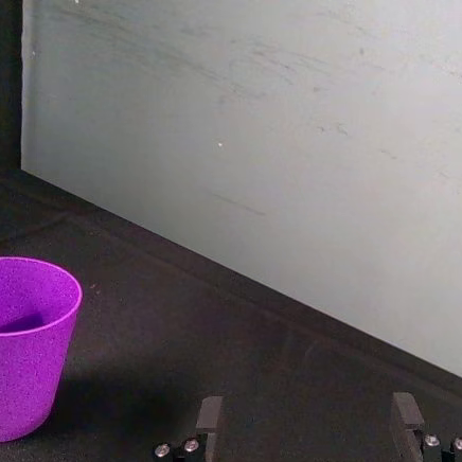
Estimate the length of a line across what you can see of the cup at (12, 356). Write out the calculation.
True span ≈ 10.5 cm
Opposite edges: (12, 256), (12, 440)
Span in the image = 440 - 256 = 184 px
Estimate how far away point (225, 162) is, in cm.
73.4
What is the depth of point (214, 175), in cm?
75.0
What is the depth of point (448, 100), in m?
0.592
